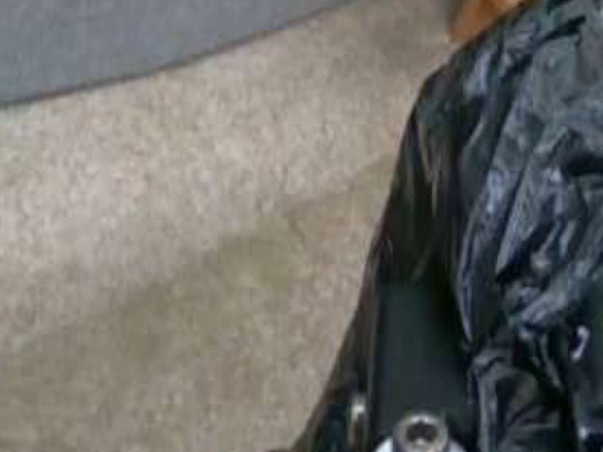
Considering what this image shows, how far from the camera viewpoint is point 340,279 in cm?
51.4

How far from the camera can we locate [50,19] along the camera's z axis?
0.440 metres

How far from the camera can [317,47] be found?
644 millimetres

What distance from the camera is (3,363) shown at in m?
0.385

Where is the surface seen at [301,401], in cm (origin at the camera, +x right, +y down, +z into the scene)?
(0.2, 8.3, 44.6)

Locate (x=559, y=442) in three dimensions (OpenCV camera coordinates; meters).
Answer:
(0.037, 0.023, 0.095)

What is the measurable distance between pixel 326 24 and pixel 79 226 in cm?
30.2

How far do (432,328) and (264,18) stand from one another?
0.500 meters

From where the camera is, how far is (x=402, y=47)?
708 mm

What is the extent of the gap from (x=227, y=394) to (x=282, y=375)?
40 mm

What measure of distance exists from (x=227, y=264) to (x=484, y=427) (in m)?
0.385

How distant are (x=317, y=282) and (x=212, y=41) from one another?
16.5cm

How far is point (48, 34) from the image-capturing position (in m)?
0.447

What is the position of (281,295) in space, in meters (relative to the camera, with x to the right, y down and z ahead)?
(-0.011, 0.035, 0.483)

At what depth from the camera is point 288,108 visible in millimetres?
583

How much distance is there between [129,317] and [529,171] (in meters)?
0.343

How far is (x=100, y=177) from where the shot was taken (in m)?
0.469

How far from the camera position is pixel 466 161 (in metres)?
0.122
